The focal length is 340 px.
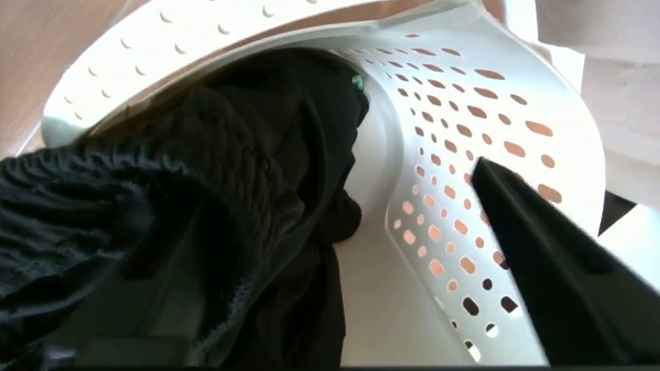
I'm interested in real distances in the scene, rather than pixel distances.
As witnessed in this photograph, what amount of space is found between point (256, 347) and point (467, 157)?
308 millimetres

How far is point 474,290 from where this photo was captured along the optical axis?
1.332 feet

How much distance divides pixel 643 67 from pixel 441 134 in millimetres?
297

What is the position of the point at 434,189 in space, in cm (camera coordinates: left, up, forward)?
(-14.7, -0.5, 47.9)

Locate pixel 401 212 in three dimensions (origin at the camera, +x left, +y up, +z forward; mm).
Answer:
(-111, -42, 536)

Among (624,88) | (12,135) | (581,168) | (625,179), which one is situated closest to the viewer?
(581,168)

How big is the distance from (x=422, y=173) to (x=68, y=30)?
0.48m

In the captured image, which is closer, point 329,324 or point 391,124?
point 329,324

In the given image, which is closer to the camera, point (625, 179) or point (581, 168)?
point (581, 168)

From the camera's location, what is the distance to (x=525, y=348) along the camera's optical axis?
13.55 inches

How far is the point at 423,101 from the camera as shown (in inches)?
16.08

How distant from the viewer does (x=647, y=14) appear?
385 millimetres

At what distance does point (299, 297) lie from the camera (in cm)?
40.5

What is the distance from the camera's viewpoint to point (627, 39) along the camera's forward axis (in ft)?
1.43

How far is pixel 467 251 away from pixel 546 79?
0.25m

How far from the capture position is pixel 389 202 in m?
0.56

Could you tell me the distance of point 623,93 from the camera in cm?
52.2

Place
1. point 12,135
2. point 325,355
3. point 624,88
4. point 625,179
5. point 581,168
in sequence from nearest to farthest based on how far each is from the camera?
point 581,168, point 325,355, point 12,135, point 624,88, point 625,179

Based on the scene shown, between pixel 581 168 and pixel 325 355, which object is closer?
pixel 581 168

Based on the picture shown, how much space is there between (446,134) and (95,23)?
437 mm

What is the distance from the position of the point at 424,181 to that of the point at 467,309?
18.0 cm

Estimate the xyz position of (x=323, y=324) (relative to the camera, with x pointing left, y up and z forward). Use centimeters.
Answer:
(0.7, -15.8, 39.1)

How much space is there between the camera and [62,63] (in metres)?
0.41
